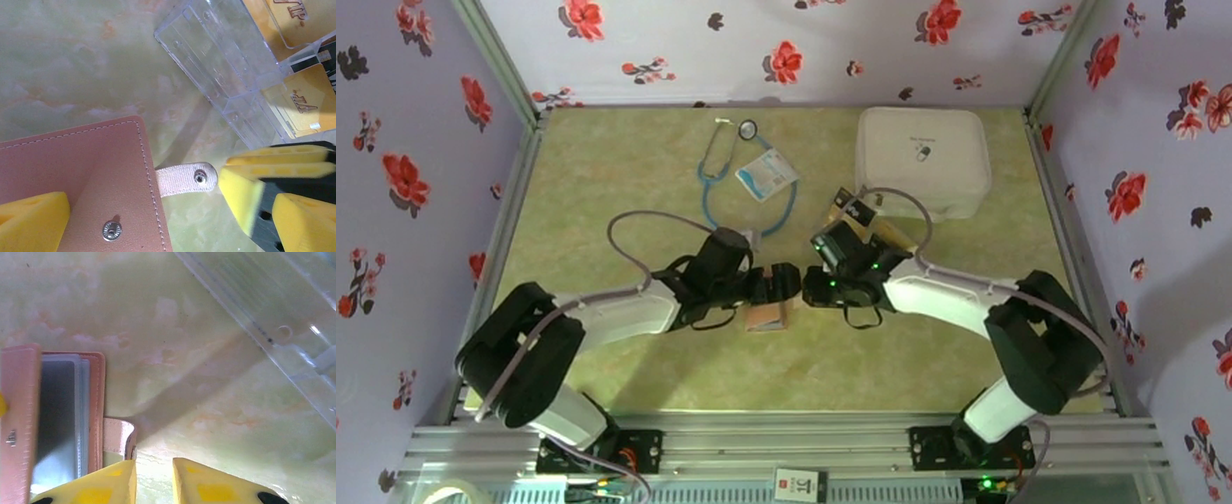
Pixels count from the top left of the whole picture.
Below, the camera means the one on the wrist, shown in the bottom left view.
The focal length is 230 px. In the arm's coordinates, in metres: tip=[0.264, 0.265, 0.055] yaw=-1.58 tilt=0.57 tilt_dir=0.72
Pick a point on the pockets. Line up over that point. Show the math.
Pockets: at (55, 414)
Where the gripper would land: (182, 441)
Gap right in the image ≈ -0.078 m
Gap up in the image ≈ 0.014 m
Image right, in the arm's axes = (cos(yaw), sin(yaw)) = (cos(-1.58), sin(-1.58)) = (-0.009, -1.000)
Image up, in the arm's axes = (-sin(yaw), cos(yaw)) = (1.000, -0.009)
Move = gap right * image right + gap up * image up = -0.078 * (-0.009, -1.000) + 0.014 * (1.000, -0.009) = (0.015, 0.078) m
Target = tip + move = (0.264, 0.265) + (0.015, 0.078) = (0.279, 0.343) m
Distance to move = sqrt(0.015^2 + 0.078^2) = 0.079 m
Already lined up (within 0.02 m)? 0.079 >= 0.02, so no
